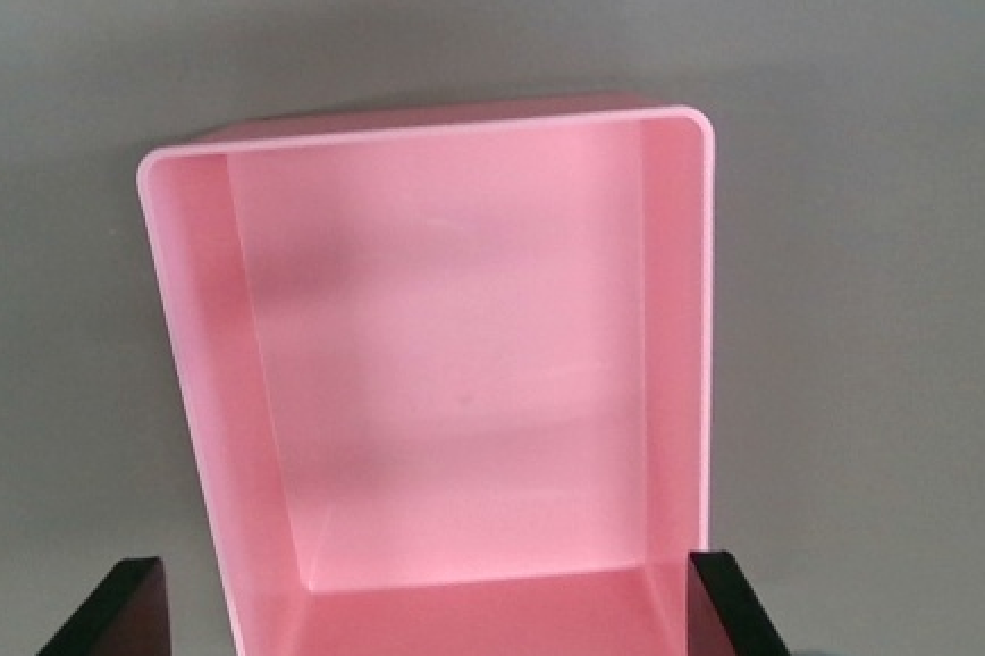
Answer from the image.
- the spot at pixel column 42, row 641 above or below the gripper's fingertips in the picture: Below.
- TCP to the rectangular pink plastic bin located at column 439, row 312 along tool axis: 13.1 inches.
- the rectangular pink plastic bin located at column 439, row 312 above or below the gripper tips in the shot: Above.
